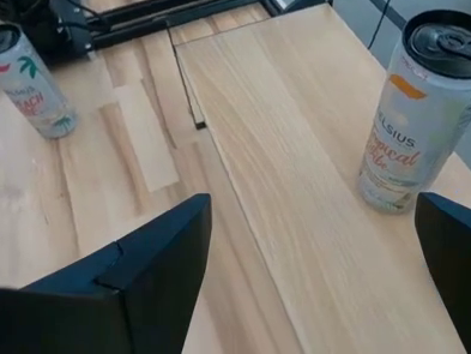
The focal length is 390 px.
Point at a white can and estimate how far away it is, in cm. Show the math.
Pixel: (448, 54)
Edge pixels: (383, 94), (464, 130)
Apparent size = √((464 - 383)² + (130 - 94)²) = 89 px
Physical size ≈ 5.1 cm
Distance from the camera = focal length · physical size / apparent size = 390 · 5.1 / 89 = 22.3 cm
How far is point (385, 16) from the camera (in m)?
2.052
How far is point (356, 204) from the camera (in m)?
0.324
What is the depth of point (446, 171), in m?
0.342
